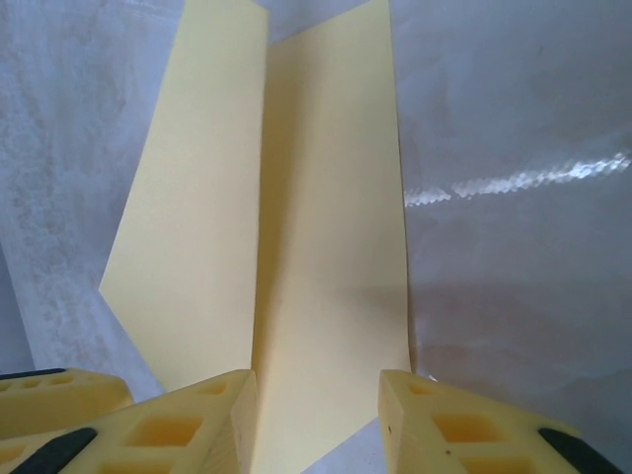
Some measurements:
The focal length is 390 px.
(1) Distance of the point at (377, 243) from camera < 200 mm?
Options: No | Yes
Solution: Yes
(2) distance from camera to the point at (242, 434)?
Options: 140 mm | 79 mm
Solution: 79 mm
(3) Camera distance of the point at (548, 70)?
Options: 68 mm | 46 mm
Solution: 68 mm
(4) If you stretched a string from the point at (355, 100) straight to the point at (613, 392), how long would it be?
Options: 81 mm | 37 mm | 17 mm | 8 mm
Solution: 81 mm
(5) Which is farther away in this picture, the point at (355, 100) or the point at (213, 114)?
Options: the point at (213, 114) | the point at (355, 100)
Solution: the point at (213, 114)
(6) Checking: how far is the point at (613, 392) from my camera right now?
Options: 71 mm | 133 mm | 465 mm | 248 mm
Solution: 71 mm
